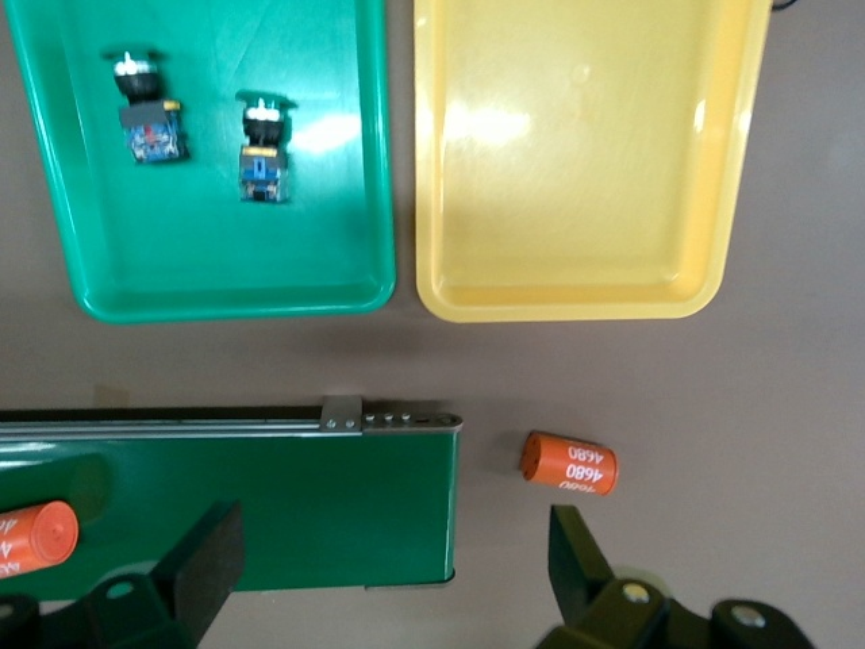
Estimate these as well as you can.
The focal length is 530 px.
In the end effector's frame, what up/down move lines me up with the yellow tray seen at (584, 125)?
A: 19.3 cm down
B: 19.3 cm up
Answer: B
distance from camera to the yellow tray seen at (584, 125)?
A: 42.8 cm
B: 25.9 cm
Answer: A
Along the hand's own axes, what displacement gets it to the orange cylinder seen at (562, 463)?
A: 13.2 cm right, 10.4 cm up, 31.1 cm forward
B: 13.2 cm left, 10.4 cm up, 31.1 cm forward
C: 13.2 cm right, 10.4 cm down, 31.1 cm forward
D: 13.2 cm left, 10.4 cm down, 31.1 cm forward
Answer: C
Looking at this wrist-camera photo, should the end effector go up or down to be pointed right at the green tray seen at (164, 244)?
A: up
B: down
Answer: A
